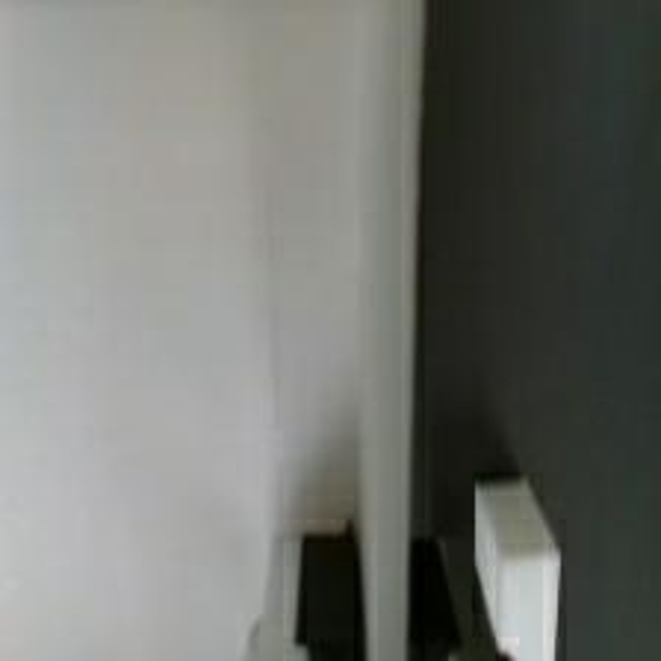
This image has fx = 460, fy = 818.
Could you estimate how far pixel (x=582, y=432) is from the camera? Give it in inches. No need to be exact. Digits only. 8
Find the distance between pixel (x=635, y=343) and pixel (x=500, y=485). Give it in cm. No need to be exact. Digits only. 6
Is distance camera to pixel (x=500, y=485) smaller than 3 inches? No.
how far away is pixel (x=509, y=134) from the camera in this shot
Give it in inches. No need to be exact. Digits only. 7
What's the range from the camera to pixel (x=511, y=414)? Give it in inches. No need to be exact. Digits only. 7
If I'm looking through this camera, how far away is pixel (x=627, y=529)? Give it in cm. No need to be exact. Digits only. 20
